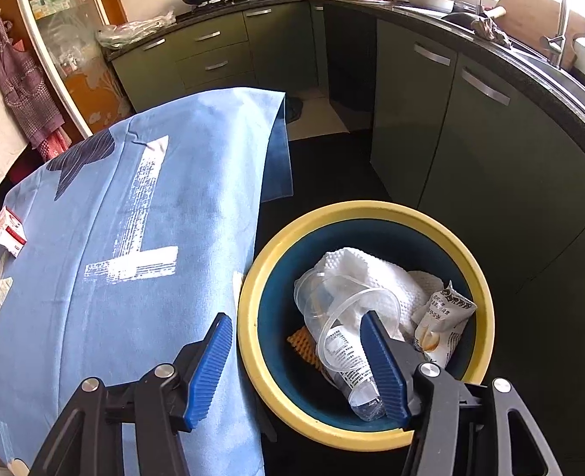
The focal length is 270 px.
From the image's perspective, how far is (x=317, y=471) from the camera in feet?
1.818

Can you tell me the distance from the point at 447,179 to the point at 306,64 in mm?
1379

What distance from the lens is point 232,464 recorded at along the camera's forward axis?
0.124 metres

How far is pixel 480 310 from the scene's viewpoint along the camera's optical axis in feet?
0.631

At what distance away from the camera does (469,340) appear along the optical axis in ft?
0.629

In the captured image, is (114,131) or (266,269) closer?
(266,269)

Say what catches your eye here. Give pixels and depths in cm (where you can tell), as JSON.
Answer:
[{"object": "clear bottle", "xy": [349, 359]}, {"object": "wrapper", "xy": [441, 318], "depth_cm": 20.5}, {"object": "yellow-rimmed bin", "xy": [247, 310], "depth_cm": 21.3}]

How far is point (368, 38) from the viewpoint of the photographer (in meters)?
0.712

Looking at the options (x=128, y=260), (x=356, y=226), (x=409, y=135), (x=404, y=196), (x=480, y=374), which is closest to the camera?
(x=480, y=374)

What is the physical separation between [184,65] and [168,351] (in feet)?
5.760

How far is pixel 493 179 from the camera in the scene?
407 millimetres

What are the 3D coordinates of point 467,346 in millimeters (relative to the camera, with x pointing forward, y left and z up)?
(190, -162, -97)

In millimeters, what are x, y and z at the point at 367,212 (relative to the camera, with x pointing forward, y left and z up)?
(265, -77, 27)

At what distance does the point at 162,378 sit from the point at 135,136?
37.0 cm

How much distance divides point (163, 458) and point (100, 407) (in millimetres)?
30

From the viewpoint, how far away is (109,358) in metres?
0.157

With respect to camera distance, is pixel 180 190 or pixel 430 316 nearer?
pixel 430 316

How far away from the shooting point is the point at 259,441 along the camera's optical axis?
169mm
